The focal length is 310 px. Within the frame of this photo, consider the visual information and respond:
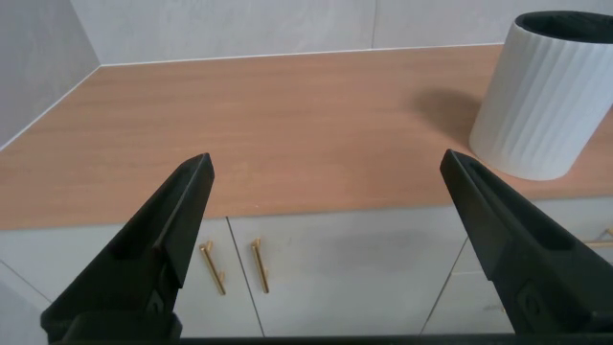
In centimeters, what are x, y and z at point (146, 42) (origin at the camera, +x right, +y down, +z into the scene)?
(-41.0, -34.7, 80.3)

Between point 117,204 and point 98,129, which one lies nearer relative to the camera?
point 117,204

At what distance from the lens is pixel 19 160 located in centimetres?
52.6

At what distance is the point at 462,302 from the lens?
696 mm

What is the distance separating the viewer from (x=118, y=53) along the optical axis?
2.686 feet

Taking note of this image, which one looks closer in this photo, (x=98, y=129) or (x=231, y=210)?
(x=231, y=210)

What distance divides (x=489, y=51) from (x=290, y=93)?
568mm

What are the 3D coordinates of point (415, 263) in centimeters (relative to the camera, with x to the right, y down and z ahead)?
(19.5, 15.3, 54.1)

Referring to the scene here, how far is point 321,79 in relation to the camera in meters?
0.713

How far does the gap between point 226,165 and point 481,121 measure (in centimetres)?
38.7

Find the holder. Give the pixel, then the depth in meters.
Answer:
[544, 91], 0.355 meters

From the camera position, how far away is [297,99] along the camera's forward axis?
2.100 ft

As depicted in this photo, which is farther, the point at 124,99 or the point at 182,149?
the point at 124,99

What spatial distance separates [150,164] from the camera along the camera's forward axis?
0.498m

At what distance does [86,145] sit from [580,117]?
2.422 feet

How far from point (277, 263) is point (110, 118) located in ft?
1.447

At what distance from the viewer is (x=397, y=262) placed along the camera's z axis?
53.3 centimetres

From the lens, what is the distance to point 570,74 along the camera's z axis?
33.3 centimetres
